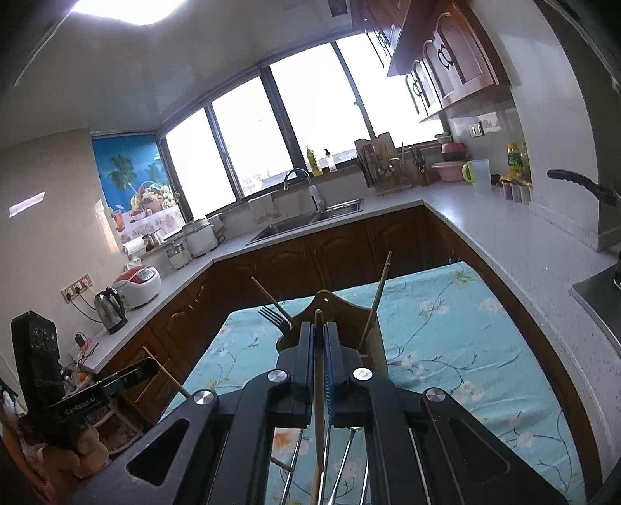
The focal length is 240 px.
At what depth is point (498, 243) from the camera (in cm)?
49.7

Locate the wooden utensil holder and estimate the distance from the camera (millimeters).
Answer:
(347, 311), 343 millimeters

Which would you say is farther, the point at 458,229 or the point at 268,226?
the point at 268,226

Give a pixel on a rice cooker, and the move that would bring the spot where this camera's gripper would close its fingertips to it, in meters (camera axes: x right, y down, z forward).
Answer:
[138,286], offset (-0.982, 0.070, 0.926)

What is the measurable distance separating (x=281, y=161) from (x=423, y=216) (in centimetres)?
129.4

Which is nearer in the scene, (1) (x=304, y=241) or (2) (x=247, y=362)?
(2) (x=247, y=362)

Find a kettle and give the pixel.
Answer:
(111, 311)

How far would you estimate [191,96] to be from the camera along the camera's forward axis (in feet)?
5.220

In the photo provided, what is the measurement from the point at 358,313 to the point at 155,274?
1.331m

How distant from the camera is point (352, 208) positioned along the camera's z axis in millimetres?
1441

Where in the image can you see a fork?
(276, 317)

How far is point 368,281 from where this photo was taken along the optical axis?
1.417 meters

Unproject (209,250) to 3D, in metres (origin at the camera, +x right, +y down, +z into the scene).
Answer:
(-0.893, -0.135, 1.879)

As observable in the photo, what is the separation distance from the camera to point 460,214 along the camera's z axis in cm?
77.4

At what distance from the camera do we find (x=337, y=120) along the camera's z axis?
166.7 cm

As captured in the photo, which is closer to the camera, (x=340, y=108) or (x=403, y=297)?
(x=403, y=297)

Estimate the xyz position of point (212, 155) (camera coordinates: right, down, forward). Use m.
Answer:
(-0.991, -1.063, 1.958)

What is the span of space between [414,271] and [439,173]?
71.2 cm

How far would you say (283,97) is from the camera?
165.0 centimetres

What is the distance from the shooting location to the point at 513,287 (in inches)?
14.31

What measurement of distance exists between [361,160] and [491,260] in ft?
4.010
